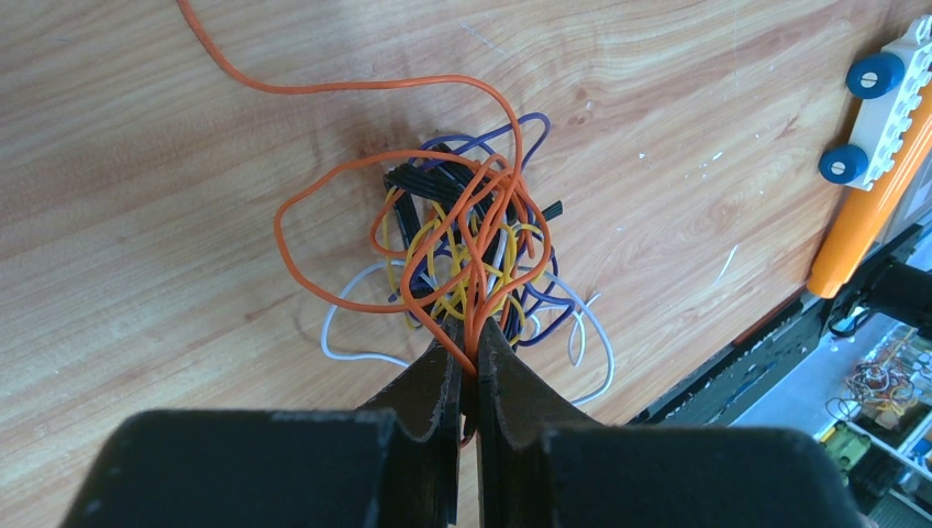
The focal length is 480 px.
Input: How far must the arm move sideways so the gripper is aligned with the orange tube at pixel [868, 206]? Measure in m. No need to be exact. Answer in JSON. Positive means right.
Output: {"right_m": 0.33}
Input: Project the fingertip-to-orange tube at pixel [868, 206] vector onto the approach axis: how long is it? Measure in m. No need to be exact. Answer in JSON.
Output: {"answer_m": 0.21}
